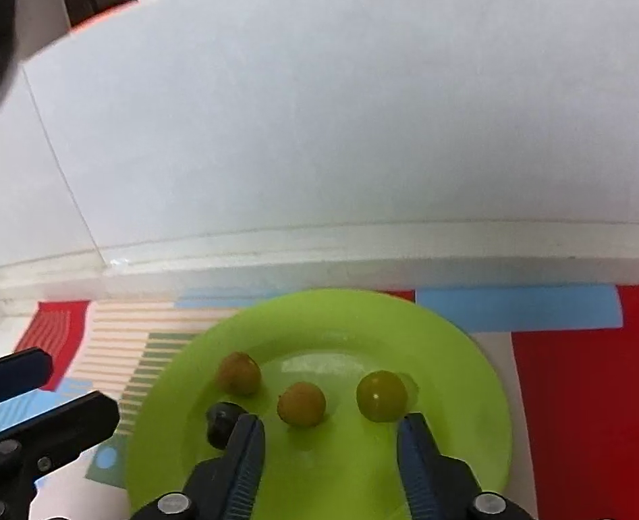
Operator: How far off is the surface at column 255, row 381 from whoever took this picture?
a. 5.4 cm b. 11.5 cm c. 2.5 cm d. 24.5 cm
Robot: d
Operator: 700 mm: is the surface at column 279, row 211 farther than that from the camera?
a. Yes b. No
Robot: b
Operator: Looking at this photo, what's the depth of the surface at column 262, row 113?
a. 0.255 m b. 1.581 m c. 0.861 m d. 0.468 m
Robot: a
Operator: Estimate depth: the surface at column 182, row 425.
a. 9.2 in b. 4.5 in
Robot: a
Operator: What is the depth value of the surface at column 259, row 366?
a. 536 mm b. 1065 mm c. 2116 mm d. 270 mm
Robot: d
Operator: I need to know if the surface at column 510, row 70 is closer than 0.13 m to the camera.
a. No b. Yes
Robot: a
